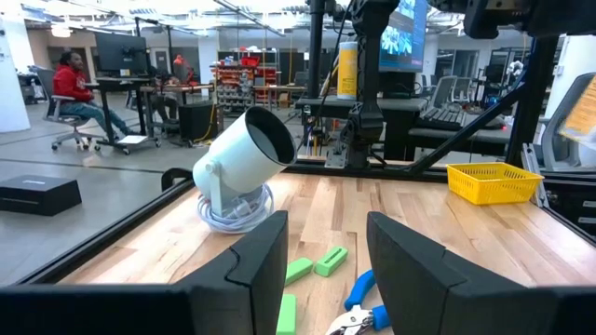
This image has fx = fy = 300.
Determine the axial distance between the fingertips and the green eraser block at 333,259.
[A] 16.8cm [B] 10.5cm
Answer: [A] 16.8cm
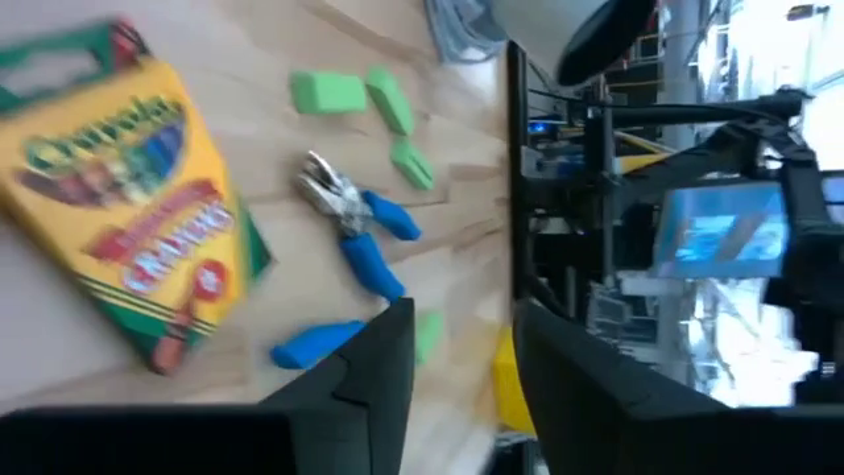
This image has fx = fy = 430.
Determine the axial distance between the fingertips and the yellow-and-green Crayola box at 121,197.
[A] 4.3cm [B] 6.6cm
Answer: [A] 4.3cm
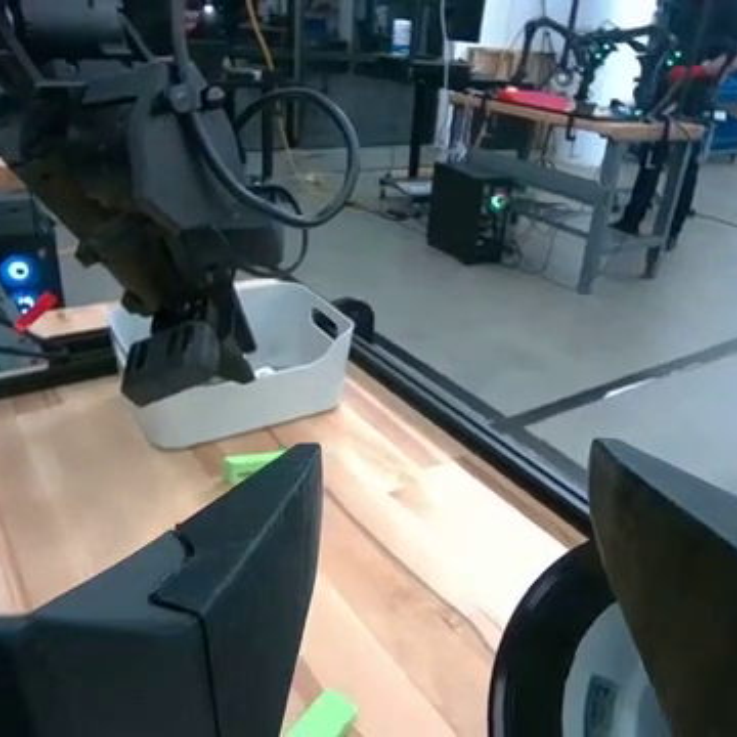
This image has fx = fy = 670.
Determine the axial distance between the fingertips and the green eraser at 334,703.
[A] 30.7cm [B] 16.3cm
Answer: [B] 16.3cm
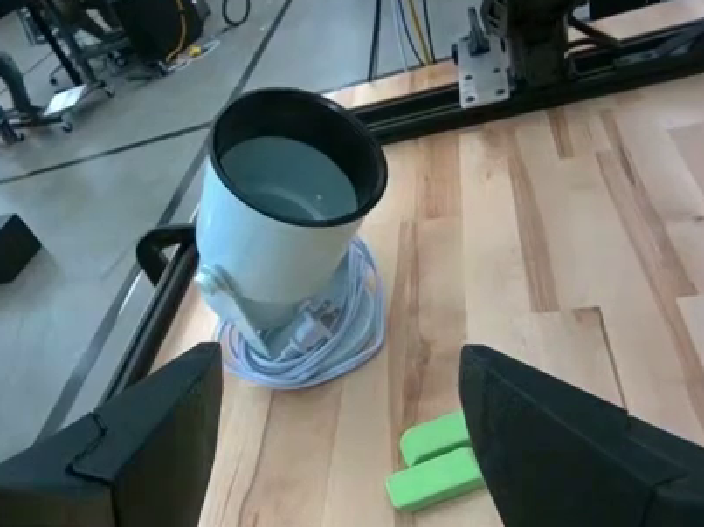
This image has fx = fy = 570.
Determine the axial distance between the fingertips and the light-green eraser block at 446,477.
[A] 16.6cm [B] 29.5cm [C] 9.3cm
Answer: [A] 16.6cm
